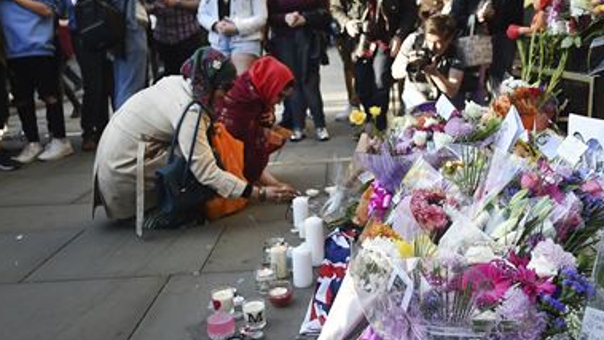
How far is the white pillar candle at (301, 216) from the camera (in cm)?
412.1
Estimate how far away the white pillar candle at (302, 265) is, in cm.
333.4
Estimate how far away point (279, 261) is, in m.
3.422
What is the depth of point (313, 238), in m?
3.553
